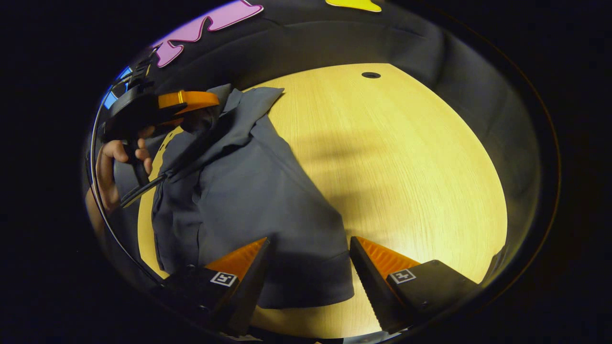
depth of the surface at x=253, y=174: 0.241 meters
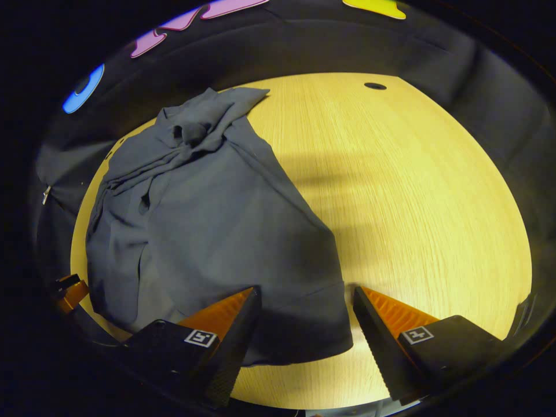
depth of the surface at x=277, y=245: 0.164 meters
